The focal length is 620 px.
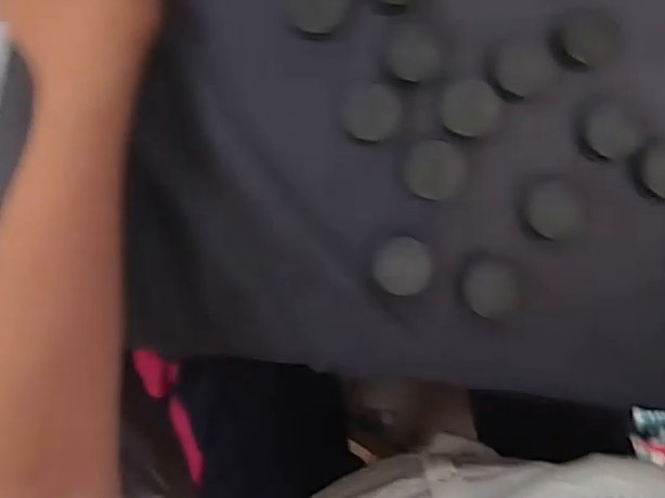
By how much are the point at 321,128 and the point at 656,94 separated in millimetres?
199

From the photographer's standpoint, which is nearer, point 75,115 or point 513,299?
point 75,115

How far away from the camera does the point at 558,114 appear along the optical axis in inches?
14.43

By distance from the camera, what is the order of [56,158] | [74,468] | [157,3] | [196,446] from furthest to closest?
[196,446] → [157,3] → [56,158] → [74,468]

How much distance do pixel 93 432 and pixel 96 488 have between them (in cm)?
2.4

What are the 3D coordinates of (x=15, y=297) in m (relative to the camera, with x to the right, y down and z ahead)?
(-0.139, 0.021, 0.273)

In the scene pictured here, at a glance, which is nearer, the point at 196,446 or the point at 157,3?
the point at 157,3

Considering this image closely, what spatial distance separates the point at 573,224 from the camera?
36.4cm

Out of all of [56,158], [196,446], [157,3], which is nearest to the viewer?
[56,158]

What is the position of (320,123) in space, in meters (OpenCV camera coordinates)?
(-0.007, -0.072, 0.361)

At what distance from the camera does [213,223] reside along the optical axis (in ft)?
1.176

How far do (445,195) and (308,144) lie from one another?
3.34 inches

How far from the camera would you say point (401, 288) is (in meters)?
0.358

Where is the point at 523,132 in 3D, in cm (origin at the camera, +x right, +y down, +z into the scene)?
(11.2, -6.8, 36.4)

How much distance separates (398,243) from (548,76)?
0.439 feet

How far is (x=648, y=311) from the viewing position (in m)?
0.355

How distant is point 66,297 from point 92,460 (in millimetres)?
74

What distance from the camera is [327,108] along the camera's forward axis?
36.0cm

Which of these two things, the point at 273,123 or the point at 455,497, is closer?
the point at 455,497

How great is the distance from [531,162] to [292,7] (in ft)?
0.544

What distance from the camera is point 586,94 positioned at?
368 mm

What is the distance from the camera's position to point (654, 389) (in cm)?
34.8

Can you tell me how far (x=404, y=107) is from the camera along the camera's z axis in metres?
0.360
